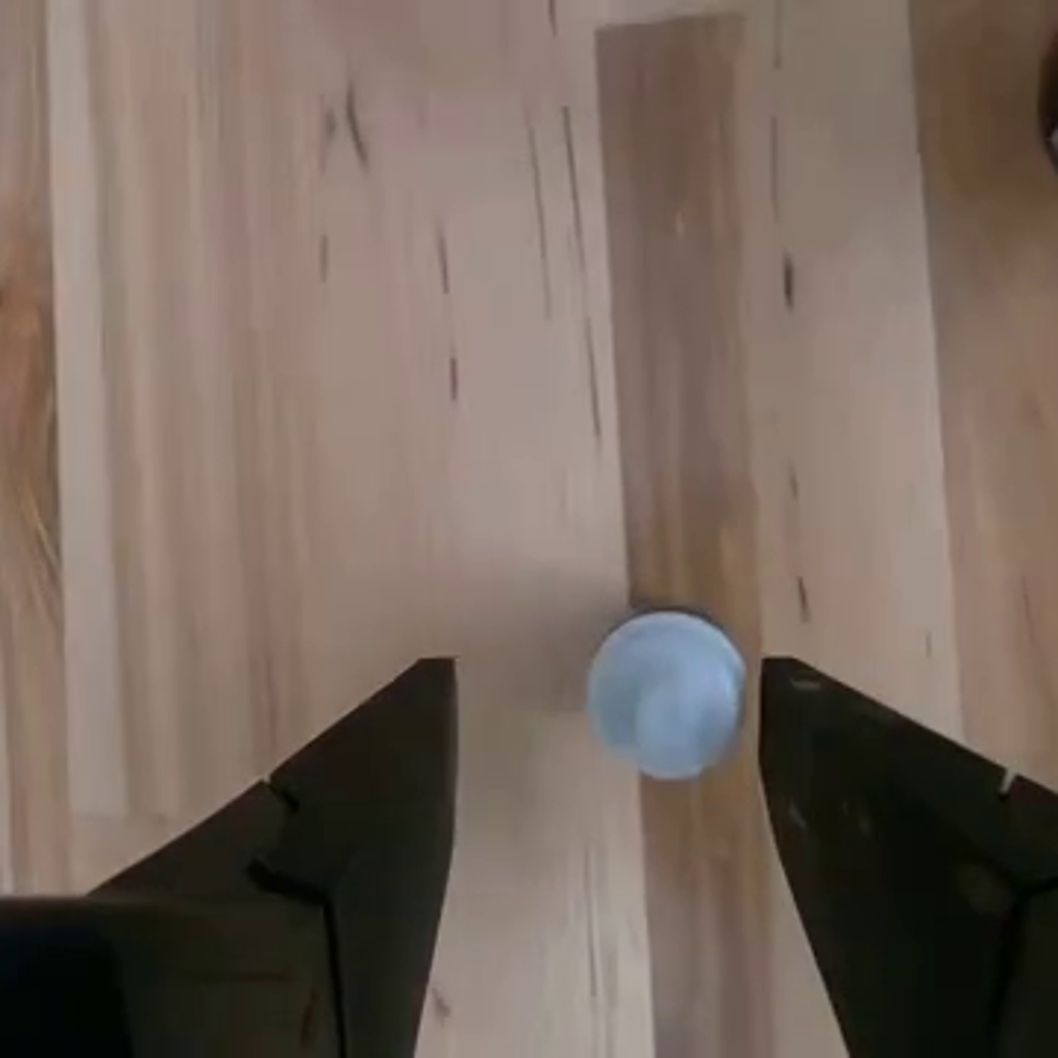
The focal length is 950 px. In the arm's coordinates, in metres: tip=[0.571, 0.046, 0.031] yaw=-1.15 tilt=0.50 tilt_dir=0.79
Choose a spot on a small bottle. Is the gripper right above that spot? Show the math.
Small bottle: pixel (671, 665)
Where the gripper would land: (625, 689)
Gap right in the picture ≈ 0.006 m
Gap up in the picture ≈ 0.003 m
Picture right, in the arm's axes = (cos(yaw), sin(yaw)) = (cos(-1.15), sin(-1.15)) = (0.408, -0.913)
Picture up, in the arm's axes = (-sin(yaw), cos(yaw)) = (0.913, 0.408)
Move = gap right × picture right + gap up × picture up = 0.006 × (0.408, -0.913) + 0.003 × (0.913, 0.408) = (0.005, -0.004) m
Goal = tip + move = (0.571, 0.046) + (0.005, -0.004) = (0.576, 0.042) m
Length of the move = √(0.005² + (-0.004)²) = 0.006 m
Lined up (within 0.02 m)? 0.006 < 0.02, so yes
